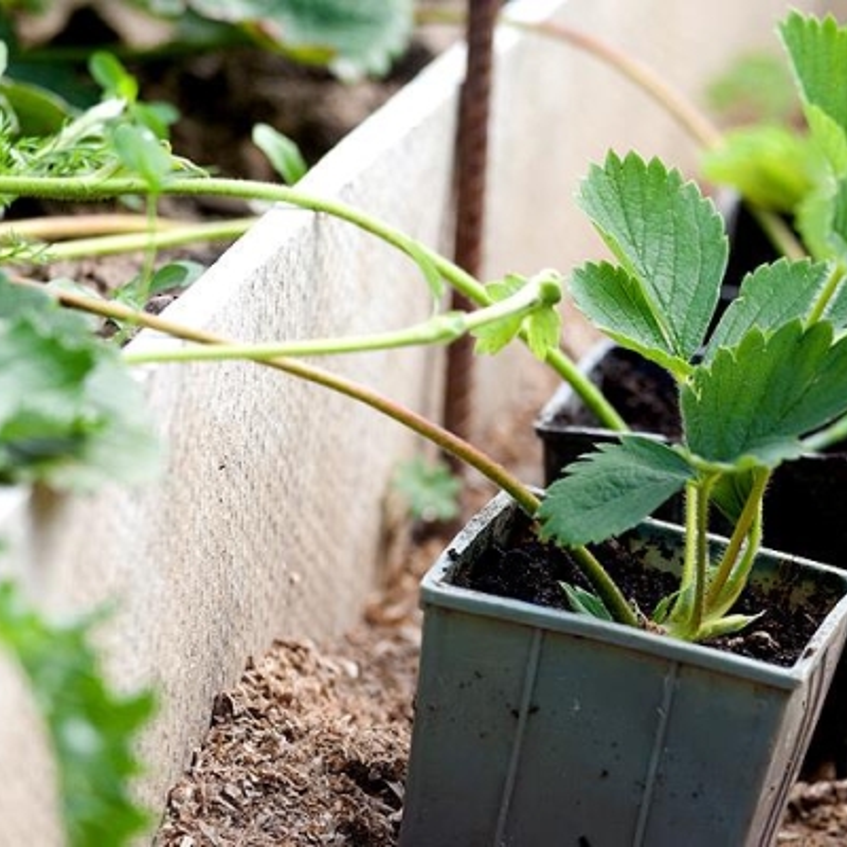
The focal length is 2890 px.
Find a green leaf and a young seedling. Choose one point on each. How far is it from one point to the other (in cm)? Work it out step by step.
Green leaf: pixel (659, 246), depth ≈ 66.6 cm
Young seedling: pixel (716, 384), depth ≈ 63.2 cm
Gap across the image ≈ 3.4 cm
Depth gap = 66.6 − 63.2 = 3.4 cm
Total distance = √(gap across the image² + depth gap²) = √(3.4² + 3.4²) = 4.8 cm
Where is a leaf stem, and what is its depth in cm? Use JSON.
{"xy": [329, 208], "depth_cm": 67.6}
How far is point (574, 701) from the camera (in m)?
0.64
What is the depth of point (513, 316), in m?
0.65
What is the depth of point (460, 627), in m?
0.64
